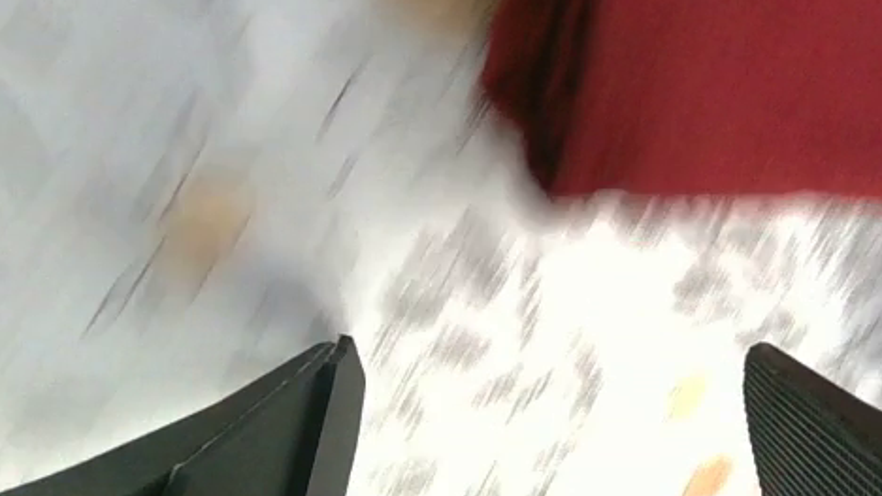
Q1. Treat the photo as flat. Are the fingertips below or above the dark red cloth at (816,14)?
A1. below

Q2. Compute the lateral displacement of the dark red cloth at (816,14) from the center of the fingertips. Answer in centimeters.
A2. 5.3 to the right

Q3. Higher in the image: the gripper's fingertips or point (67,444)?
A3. the gripper's fingertips

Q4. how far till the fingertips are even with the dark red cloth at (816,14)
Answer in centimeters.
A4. 5.5

